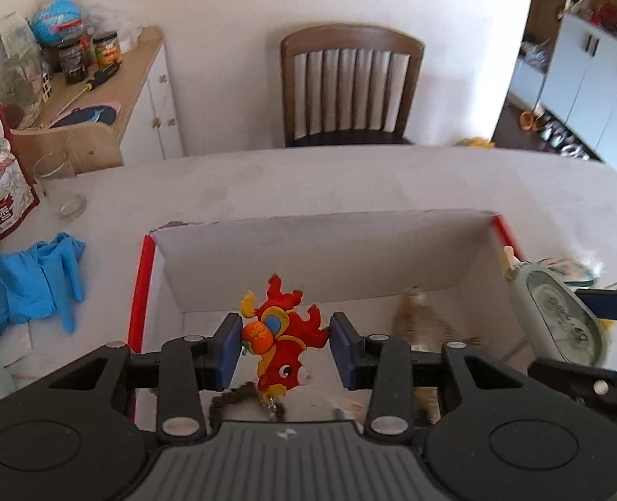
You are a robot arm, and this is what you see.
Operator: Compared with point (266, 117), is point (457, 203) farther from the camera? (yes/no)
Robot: No
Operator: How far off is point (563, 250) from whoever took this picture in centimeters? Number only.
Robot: 39.9
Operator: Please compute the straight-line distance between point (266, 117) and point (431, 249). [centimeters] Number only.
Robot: 97.3
